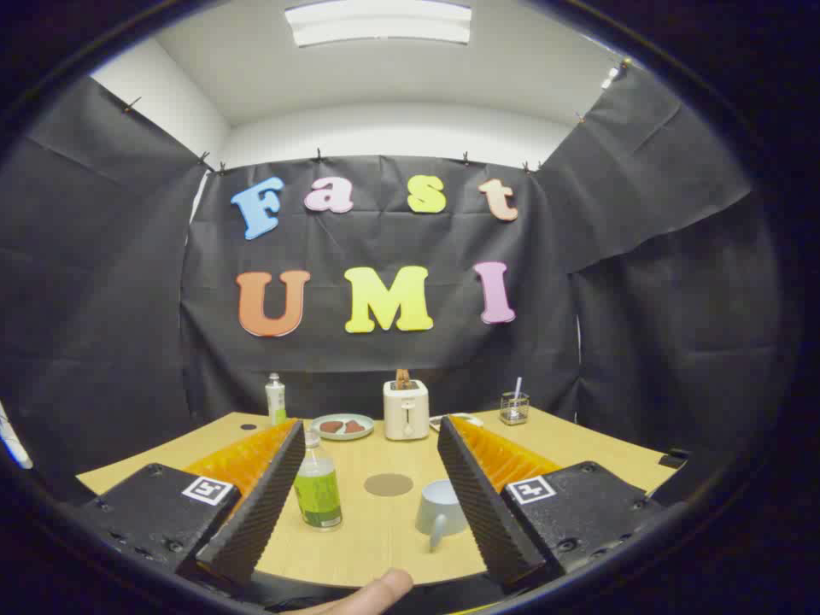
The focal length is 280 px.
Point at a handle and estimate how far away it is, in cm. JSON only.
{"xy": [441, 511], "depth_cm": 25.0}
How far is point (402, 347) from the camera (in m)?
1.030
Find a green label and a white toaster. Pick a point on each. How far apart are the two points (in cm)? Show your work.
Green label: at (318, 483), depth ≈ 25.2 cm
White toaster: at (406, 410), depth ≈ 68.8 cm
Difference in the image plane ≈ 16.5 cm
Depth difference = 68.8 - 25.2 = 43.6 cm
Straight-line distance = sqrt(difference in the image plane^2 + depth difference^2) = sqrt(16.5^2 + 43.6^2) = 46.6 cm
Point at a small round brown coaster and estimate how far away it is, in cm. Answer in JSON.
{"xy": [389, 484], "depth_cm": 42.8}
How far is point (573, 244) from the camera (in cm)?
102.7
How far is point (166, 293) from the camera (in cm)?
84.9
